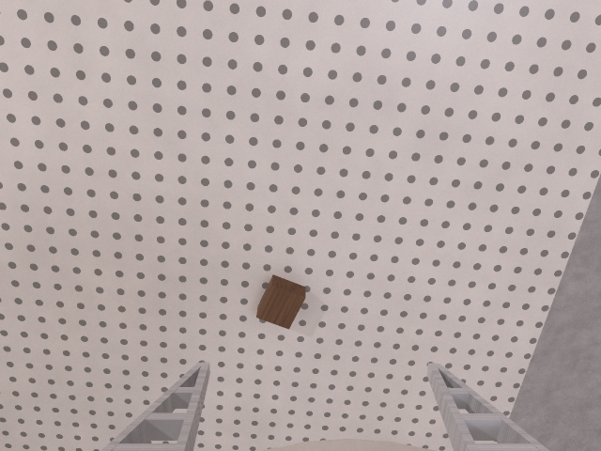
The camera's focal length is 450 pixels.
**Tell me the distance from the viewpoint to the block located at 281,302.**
about 37.3 centimeters

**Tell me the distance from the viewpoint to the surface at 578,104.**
about 32.9 centimeters

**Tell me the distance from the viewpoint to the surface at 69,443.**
about 45.7 centimeters

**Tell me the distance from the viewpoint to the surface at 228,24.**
about 30.6 centimeters

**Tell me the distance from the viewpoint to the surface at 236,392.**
about 43.3 centimeters

